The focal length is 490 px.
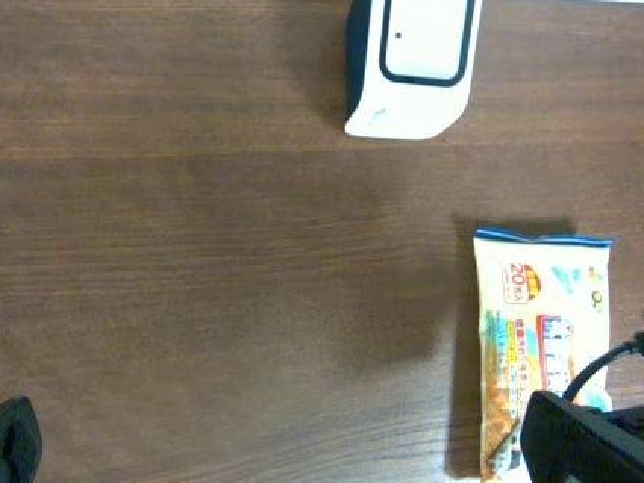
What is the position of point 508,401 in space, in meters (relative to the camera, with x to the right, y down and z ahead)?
(0.157, 0.137, 0.427)

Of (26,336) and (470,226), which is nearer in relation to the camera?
(26,336)

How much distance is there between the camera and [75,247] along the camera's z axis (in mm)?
356

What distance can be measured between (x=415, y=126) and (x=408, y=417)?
0.815 ft

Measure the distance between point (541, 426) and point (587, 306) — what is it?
0.424 meters

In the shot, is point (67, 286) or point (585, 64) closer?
point (67, 286)

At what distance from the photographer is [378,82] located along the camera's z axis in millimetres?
376

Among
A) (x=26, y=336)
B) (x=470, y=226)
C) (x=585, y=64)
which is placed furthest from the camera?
(x=585, y=64)

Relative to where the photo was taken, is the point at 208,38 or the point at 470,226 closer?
the point at 208,38

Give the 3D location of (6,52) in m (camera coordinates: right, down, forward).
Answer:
(-0.238, -0.143, 0.353)

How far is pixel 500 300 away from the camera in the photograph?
1.460ft

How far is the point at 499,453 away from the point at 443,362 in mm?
92

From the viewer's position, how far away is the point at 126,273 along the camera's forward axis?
0.366 m

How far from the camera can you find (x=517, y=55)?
0.501m

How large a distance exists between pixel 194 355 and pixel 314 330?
9.9 centimetres

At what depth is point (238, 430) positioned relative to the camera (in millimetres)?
381

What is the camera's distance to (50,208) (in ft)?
1.159

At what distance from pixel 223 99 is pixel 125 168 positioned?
0.099m

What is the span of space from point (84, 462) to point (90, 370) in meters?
0.067

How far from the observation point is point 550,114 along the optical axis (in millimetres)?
507

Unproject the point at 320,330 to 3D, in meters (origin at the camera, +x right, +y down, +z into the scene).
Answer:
(-0.002, 0.074, 0.410)

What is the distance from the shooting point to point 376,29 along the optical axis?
0.367 meters

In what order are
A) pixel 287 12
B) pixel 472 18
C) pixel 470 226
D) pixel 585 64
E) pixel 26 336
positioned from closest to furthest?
pixel 26 336 → pixel 472 18 → pixel 287 12 → pixel 470 226 → pixel 585 64
